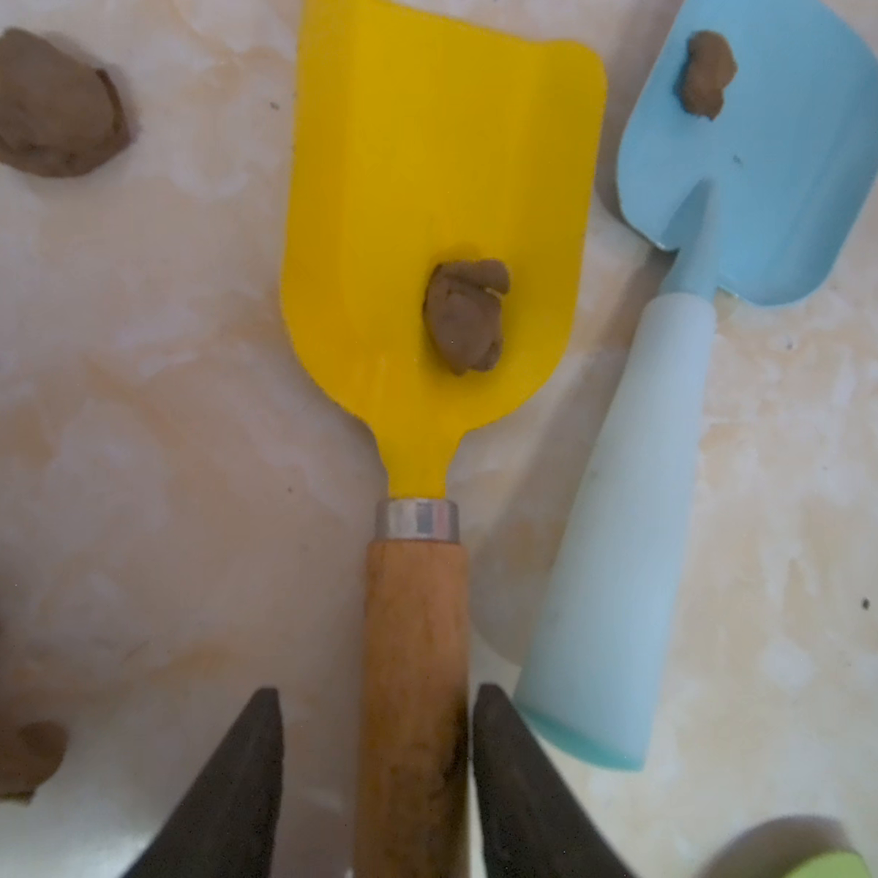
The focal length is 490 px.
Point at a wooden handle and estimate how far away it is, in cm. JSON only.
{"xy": [413, 608], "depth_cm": 9.4}
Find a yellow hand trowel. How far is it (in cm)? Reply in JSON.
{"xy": [441, 191], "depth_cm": 11.1}
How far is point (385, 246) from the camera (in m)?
0.109
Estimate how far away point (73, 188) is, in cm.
11.1
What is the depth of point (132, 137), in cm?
11.4
